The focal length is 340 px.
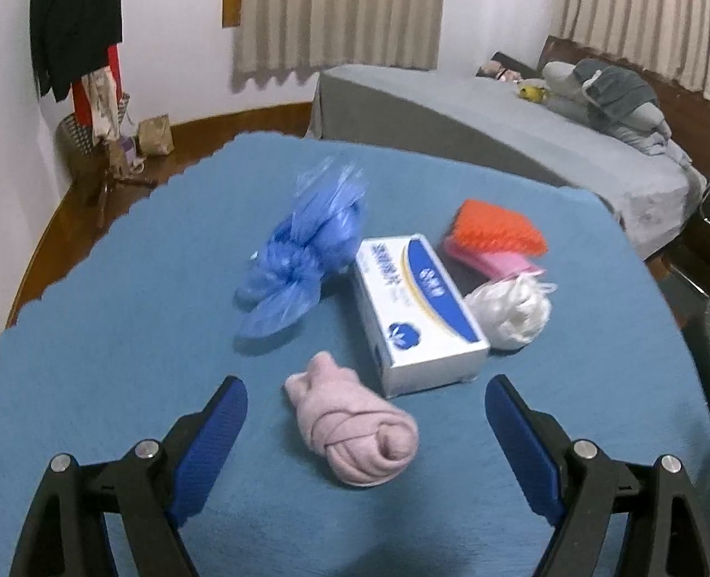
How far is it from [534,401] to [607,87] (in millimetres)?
1763

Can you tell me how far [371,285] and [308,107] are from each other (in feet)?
7.85

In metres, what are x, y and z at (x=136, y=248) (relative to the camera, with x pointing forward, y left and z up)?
(0.271, 0.206, 0.038)

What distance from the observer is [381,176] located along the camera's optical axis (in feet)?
1.25

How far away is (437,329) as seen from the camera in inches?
6.81

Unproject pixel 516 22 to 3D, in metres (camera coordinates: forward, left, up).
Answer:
(2.254, -1.525, 2.585)

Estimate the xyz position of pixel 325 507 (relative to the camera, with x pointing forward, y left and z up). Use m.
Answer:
(0.130, 0.014, -0.098)

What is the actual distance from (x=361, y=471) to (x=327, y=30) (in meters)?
2.53

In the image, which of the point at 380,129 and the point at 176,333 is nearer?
the point at 176,333

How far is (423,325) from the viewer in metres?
0.17

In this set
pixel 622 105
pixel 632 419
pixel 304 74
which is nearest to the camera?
pixel 632 419

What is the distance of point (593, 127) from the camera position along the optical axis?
1.28 m

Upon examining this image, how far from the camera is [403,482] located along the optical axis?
14.1 cm

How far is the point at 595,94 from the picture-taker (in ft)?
3.76

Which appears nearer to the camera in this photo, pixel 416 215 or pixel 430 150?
pixel 416 215

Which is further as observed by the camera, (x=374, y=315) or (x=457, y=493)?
(x=374, y=315)

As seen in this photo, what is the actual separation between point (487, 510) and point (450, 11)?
3210mm

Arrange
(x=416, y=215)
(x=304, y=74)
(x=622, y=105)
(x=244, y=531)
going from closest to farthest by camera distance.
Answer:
1. (x=244, y=531)
2. (x=416, y=215)
3. (x=622, y=105)
4. (x=304, y=74)

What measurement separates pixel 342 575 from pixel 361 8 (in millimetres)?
2683

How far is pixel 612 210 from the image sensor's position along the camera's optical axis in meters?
0.58

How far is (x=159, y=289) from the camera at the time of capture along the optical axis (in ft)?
0.77

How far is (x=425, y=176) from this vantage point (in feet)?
1.27

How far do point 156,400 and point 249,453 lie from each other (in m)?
0.07
